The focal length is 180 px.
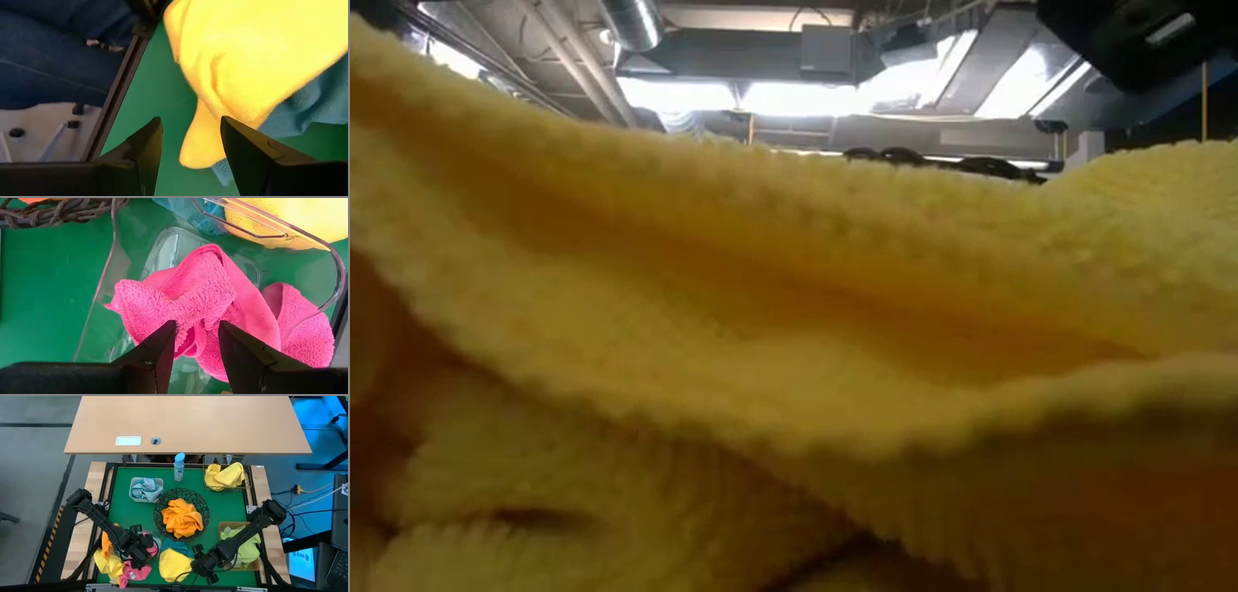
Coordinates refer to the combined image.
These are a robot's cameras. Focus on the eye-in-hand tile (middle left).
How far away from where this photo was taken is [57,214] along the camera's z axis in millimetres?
118

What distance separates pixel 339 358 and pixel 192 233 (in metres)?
0.254

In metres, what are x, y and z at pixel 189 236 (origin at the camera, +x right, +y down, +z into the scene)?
(0.017, -0.077, 0.219)

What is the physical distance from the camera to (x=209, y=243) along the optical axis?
0.218 metres

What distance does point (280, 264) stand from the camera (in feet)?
0.721

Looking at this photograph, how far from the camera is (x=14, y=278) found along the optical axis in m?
0.254

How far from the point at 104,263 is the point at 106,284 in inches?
1.11

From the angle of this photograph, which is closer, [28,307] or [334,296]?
[334,296]

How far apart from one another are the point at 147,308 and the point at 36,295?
230mm

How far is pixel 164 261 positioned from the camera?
227 millimetres

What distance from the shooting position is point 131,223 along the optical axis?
22.6cm

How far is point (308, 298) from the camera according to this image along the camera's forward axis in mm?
225

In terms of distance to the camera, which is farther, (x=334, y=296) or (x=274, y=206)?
(x=334, y=296)

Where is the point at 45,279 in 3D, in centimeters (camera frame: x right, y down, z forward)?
(-18.7, -2.6, 25.0)

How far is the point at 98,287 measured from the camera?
245 mm

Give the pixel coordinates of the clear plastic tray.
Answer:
(321, 244)

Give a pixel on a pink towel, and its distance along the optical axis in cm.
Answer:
(218,306), 12.2 cm

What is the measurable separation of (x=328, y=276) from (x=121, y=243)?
0.874 feet
